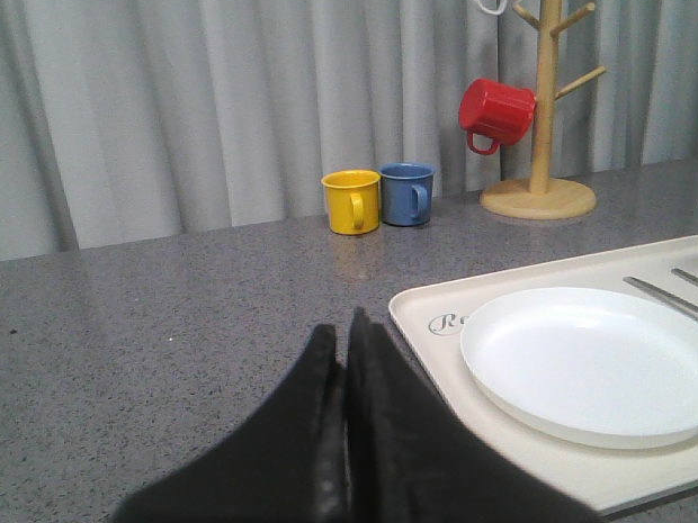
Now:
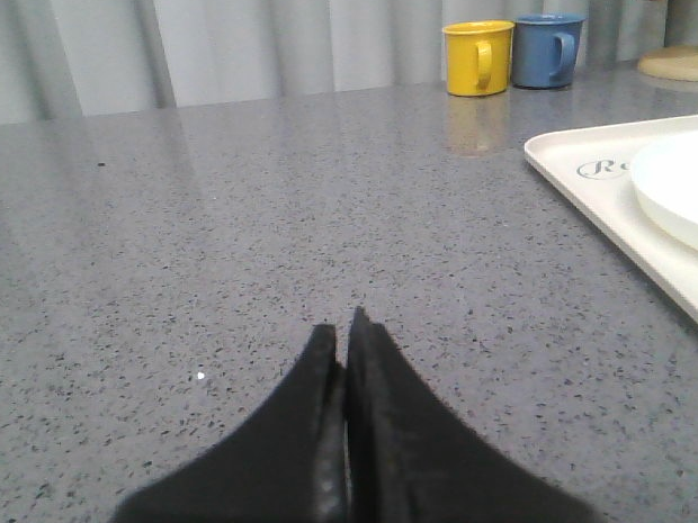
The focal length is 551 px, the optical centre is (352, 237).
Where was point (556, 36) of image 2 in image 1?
[413, 188]
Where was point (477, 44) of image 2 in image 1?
[351, 196]
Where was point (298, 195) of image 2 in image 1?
[204, 361]
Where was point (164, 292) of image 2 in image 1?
[94, 486]
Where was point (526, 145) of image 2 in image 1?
[389, 303]
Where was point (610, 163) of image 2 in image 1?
[453, 317]
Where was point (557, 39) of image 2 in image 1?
[414, 190]
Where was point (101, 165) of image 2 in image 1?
[11, 329]
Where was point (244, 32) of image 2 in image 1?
[145, 179]
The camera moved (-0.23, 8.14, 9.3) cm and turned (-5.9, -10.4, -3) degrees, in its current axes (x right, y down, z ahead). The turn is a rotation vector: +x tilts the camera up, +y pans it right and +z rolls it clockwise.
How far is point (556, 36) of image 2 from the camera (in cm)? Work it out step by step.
In image 1: (413, 188)
Lens distortion: small
With the camera's turn undone = (413, 188) rotated by (5.9, 10.4, 3) degrees = (523, 133)
Parallax in y = 133 - 36 = 97 px
Pixels from centre = 133 - 237 = -104 px
Depth = (focal length × move down - pixels from centre × move ahead) / parallax = (551 × 8.14 - (-104) × 9.3) / 97 = (4485.14 - (-967.2)) / 97 = 5452.34 / 97 = 56.2 cm
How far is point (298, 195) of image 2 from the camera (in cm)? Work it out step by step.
In image 1: (204, 361)
Lens distortion: small
With the camera's turn undone = (204, 361) rotated by (5.9, 10.4, 3) degrees = (304, 295)
Parallax in y = 295 - 195 = 100 px
Pixels from centre = 295 - 237 = 58 px
Depth = (focal length × move down - pixels from centre × move ahead) / parallax = (551 × 8.14 - 58 × 9.3) / 100 = (4485.14 - 539.4) / 100 = 3945.74 / 100 = 39.5 cm
